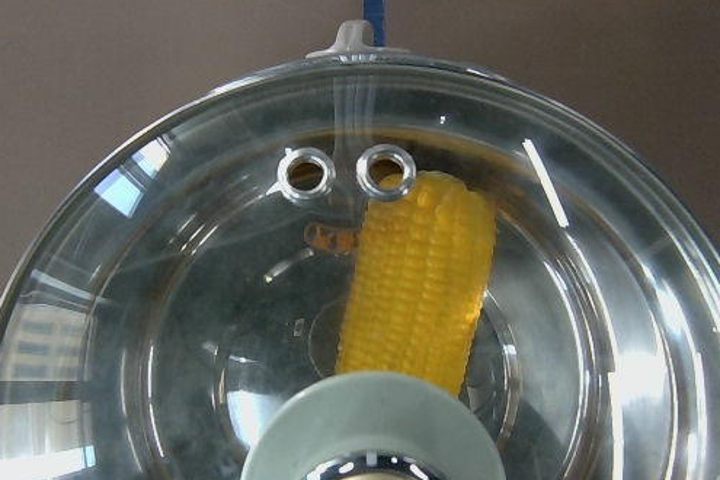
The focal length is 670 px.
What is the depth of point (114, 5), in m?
0.321
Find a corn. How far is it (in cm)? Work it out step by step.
Location: (428, 242)
Opposite edges: (357, 267), (483, 291)
Size in pixels = √((483 − 357)² + (291 − 267)²) = 128 px
Real size ≈ 4.7 cm
Depth = focal length × real size / size in pixels = 670 × 4.7 / 128 = 24.6 cm
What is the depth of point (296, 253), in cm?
28.0
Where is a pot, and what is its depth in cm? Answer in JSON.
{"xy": [163, 358], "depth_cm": 26.7}
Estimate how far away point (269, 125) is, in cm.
20.5
